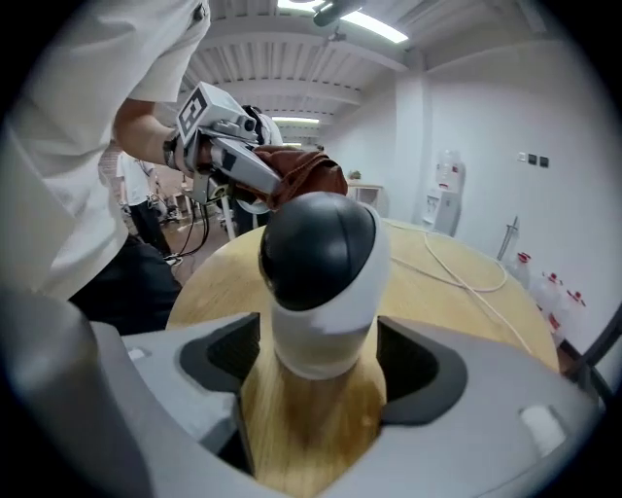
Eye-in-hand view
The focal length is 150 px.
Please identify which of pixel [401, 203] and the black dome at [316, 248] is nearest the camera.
the black dome at [316, 248]
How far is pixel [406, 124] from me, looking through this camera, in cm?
about 143.0 cm
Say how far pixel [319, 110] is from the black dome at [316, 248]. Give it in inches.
about 206.6 in
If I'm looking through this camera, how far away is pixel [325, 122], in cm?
about 370.7 cm
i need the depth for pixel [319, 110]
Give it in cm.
about 341.9 cm
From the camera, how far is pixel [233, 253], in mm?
about 261 mm
